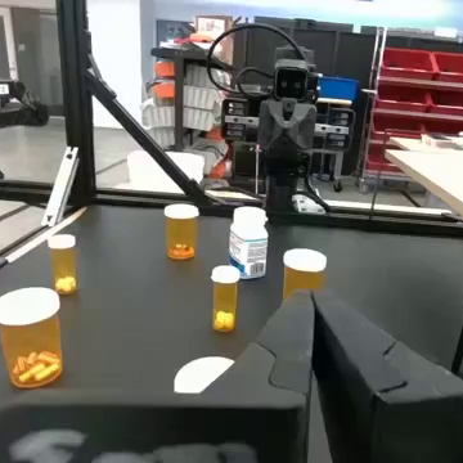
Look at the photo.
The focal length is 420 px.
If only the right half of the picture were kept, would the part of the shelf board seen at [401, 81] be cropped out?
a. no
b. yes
a
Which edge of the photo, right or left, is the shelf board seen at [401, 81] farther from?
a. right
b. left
b
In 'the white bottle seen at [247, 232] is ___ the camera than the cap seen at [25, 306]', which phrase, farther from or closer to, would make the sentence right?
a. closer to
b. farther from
b
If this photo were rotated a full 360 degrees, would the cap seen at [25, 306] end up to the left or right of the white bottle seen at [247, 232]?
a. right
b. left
b
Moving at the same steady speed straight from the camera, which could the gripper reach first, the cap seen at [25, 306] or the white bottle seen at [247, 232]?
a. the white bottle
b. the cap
b
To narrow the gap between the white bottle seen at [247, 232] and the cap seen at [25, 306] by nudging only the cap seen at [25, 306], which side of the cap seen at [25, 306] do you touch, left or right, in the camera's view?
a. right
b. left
b
